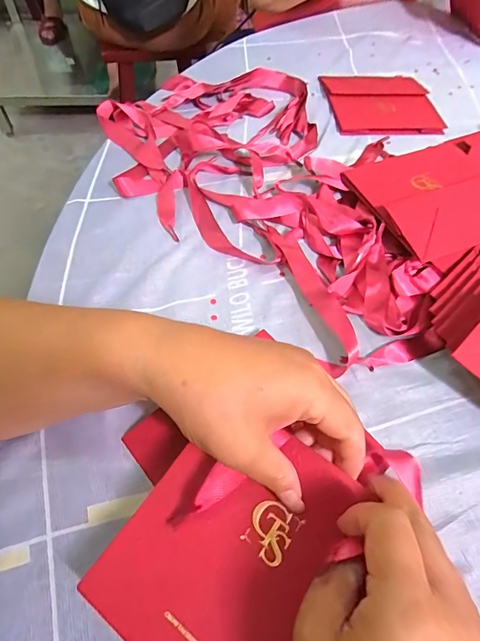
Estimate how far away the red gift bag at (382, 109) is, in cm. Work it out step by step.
Opposite edges: (318, 78), (446, 126)
Physical span ~ 18.3 cm
Span in the image = sqrt((446 - 318)**2 + (126 - 78)**2) = 137 px
Focal length ~ 390 px
Distance from the camera = focal length * physical span / span in the image = 390 * 18.3 / 137 = 52.1 cm
